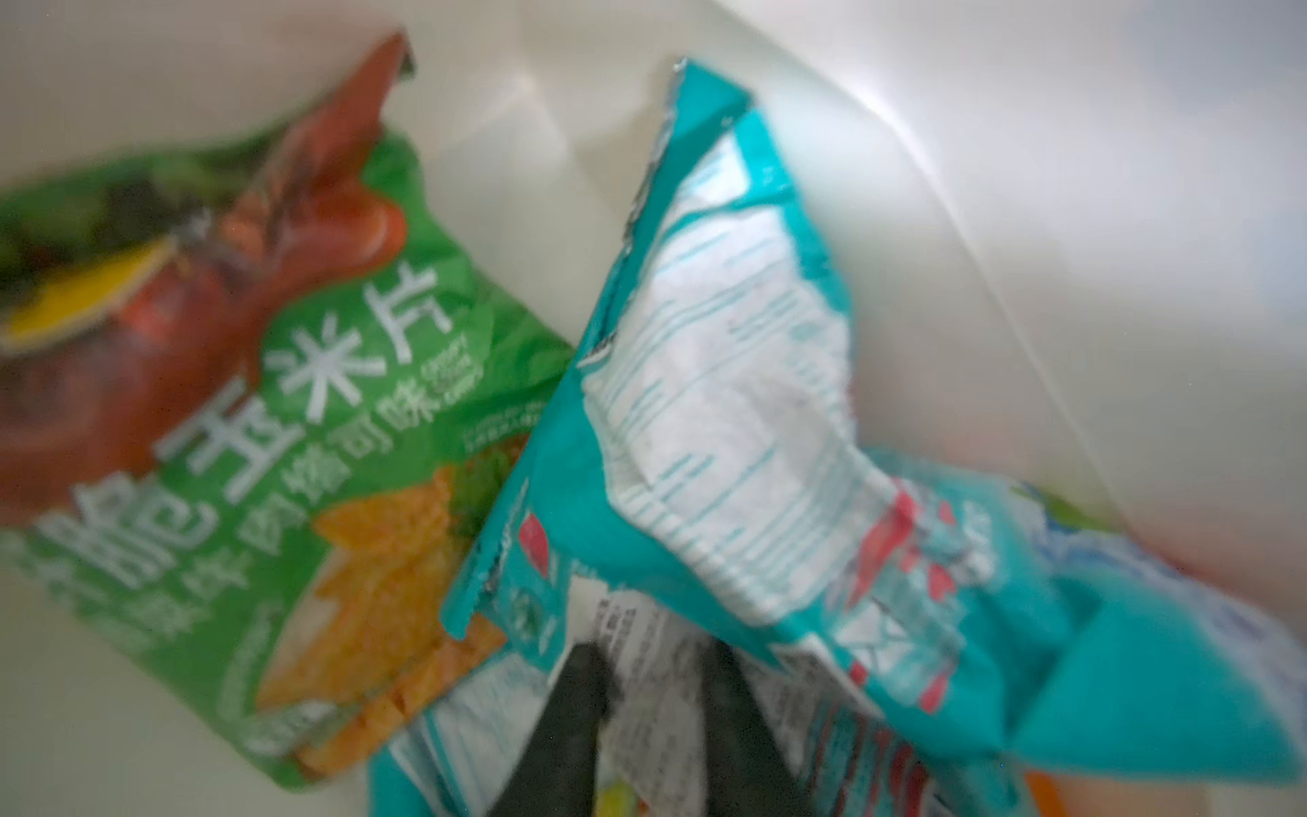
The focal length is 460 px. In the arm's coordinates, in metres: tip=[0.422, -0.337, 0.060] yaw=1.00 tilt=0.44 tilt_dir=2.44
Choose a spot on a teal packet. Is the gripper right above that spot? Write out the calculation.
Teal packet: pixel (633, 483)
Where the gripper would land: (649, 665)
Error right in the picture ≈ -0.003 m
Error up in the picture ≈ 0.041 m
Picture right, in the arm's axes = (cos(yaw), sin(yaw)) = (cos(1.00), sin(1.00)) = (0.540, 0.841)
Picture up, in the arm's axes = (-sin(yaw), cos(yaw)) = (-0.841, 0.540)
Move = error right · picture right + error up · picture up = -0.003 · (0.540, 0.841) + 0.041 · (-0.841, 0.540) = (-0.036, 0.020) m
New position = tip + move = (0.422, -0.337) + (-0.036, 0.020) = (0.386, -0.317) m
Distance to move = √((-0.036)² + 0.020²) = 0.041 m
Lined up (within 0.02 m)? 0.041 ≥ 0.02, so no
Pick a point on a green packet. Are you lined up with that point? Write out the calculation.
Green packet: pixel (279, 387)
Where the gripper would land: (649, 665)
Error right in the picture ≈ -0.067 m
Error up in the picture ≈ 0.054 m
Picture right, in the arm's axes = (cos(yaw), sin(yaw)) = (cos(1.00), sin(1.00)) = (0.540, 0.841)
Picture up, in the arm's axes = (-sin(yaw), cos(yaw)) = (-0.841, 0.540)
Move = error right · picture right + error up · picture up = -0.067 · (0.540, 0.841) + 0.054 · (-0.841, 0.540) = (-0.082, -0.027) m
New position = tip + move = (0.422, -0.337) + (-0.082, -0.027) = (0.340, -0.364) m
Distance to move = √((-0.082)² + (-0.027)²) = 0.086 m
Lined up (within 0.02 m)? 0.086 ≥ 0.02, so no
